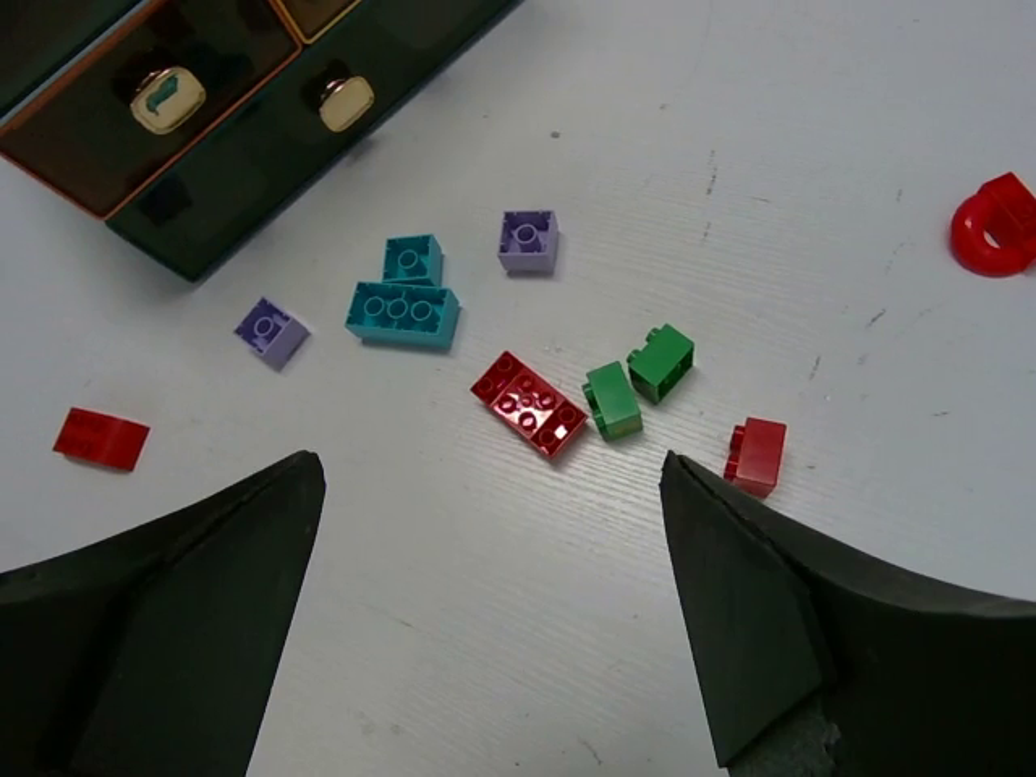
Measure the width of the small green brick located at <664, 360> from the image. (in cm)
about 3.6 centimetres

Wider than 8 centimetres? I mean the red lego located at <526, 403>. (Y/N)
N

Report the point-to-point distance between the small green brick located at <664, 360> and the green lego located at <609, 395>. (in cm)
about 3.4 centimetres

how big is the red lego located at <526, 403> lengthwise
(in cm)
about 6.3 centimetres

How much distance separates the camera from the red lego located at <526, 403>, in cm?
about 35.2 centimetres

